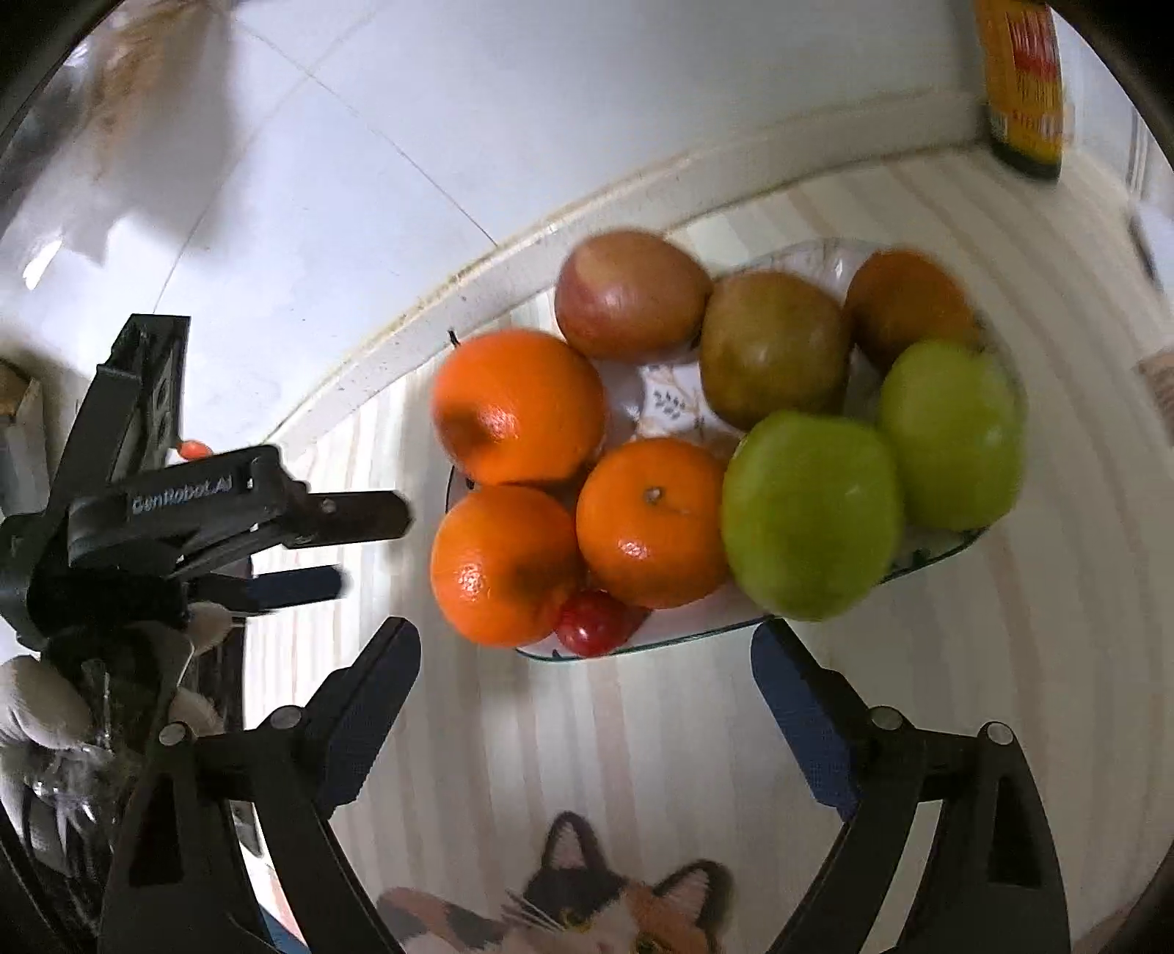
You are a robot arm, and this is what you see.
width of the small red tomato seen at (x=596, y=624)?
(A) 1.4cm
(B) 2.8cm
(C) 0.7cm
B

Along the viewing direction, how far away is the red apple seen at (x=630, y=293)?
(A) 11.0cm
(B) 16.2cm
B

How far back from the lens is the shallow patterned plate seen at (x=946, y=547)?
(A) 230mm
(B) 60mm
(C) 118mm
C

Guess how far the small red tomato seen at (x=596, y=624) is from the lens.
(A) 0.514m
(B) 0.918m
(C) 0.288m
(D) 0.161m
D

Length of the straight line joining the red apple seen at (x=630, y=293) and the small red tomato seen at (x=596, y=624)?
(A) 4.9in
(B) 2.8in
A

